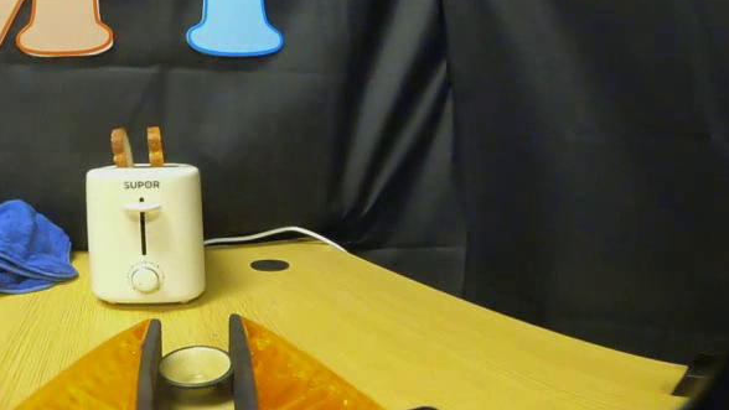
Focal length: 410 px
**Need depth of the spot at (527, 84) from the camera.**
70.9 centimeters

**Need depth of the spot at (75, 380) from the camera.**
8.2 centimeters

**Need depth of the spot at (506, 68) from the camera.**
73.1 centimeters

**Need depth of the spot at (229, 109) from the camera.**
62.7 centimeters

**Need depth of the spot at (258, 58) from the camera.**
63.8 centimeters

